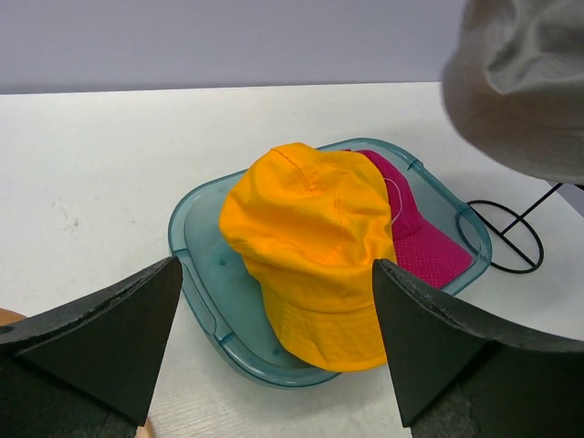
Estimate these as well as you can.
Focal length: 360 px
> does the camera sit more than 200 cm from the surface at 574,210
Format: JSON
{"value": false}
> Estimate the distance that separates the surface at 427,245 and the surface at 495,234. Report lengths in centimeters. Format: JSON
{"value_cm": 24.3}
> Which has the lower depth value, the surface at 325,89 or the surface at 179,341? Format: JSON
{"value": "surface at 179,341"}
